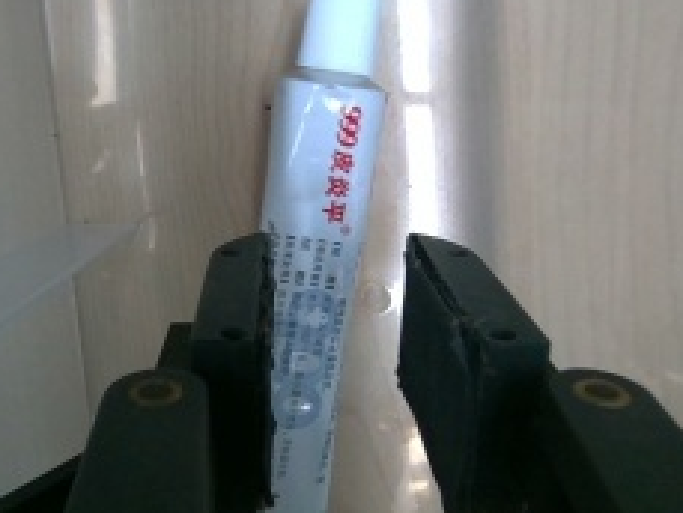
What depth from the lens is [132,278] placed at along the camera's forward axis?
0.468 ft

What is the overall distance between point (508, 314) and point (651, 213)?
89 mm

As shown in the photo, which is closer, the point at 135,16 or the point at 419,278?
the point at 419,278

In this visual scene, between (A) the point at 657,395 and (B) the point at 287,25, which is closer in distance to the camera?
(B) the point at 287,25

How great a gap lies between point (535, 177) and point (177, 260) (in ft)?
0.269

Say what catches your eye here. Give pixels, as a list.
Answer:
- white tube (323, 234)

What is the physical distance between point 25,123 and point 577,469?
0.406ft

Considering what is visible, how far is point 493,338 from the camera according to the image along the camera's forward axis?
7.6 cm

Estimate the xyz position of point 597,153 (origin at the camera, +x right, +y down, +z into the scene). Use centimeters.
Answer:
(5.6, -2.3, 14.9)

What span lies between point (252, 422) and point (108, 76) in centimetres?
9.0

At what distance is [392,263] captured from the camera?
0.487 ft

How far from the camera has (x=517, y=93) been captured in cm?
14.4

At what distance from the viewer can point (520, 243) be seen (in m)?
0.151

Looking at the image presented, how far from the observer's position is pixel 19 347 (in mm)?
143

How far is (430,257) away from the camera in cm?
9.7

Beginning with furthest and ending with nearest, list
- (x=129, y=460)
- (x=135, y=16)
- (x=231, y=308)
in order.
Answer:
1. (x=135, y=16)
2. (x=231, y=308)
3. (x=129, y=460)

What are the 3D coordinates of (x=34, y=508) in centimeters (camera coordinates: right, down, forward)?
(-3.1, 2.6, 6.3)

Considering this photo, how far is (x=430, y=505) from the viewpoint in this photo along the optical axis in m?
0.162
